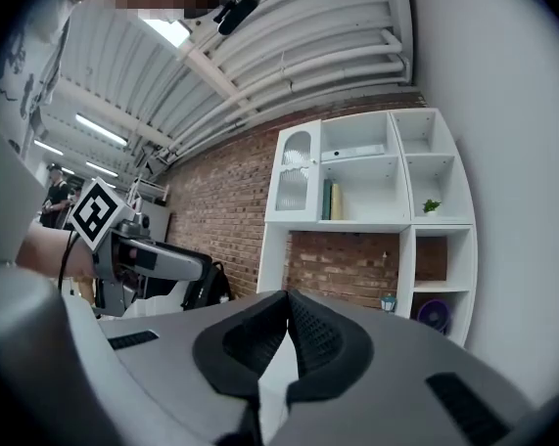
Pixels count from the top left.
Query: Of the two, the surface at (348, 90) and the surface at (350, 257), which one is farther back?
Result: surface at (348, 90)
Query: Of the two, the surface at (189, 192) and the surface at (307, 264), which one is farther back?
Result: surface at (189, 192)
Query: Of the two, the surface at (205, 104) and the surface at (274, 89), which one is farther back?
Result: surface at (205, 104)
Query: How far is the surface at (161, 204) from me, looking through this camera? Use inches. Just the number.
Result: 93.6
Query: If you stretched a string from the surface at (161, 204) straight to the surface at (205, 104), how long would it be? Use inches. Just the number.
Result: 75.8
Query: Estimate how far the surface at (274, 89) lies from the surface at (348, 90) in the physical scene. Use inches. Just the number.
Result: 29.2
